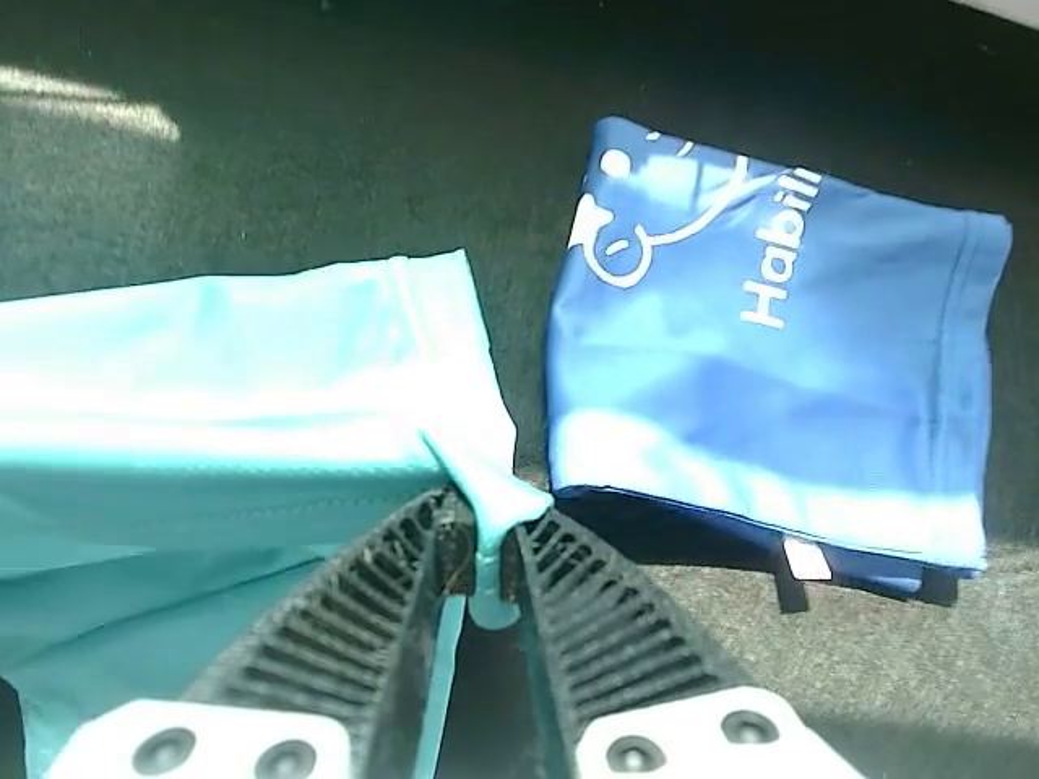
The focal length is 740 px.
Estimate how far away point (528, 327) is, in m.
0.286
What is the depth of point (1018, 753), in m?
0.279
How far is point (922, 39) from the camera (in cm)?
38.6
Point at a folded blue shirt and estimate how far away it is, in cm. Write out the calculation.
Position in the image: (780, 390)
Edge pixels: (554, 300), (989, 412)
Size in the image = √((989 − 554)² + (412 − 300)²) = 449 px
Real size ≈ 18.1 cm
Depth = focal length × real size / size in the image = 740 × 18.1 / 449 = 29.8 cm
